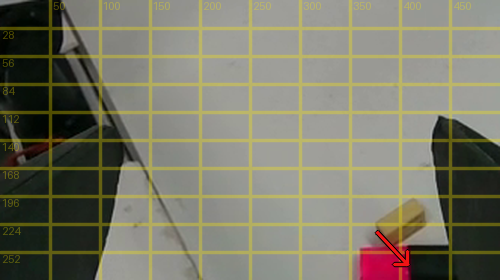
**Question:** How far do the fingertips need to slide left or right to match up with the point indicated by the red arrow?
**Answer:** Roughly 0.076 m to the right.

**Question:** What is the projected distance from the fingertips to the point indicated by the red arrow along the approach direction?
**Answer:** About 0.062 m, forward only.

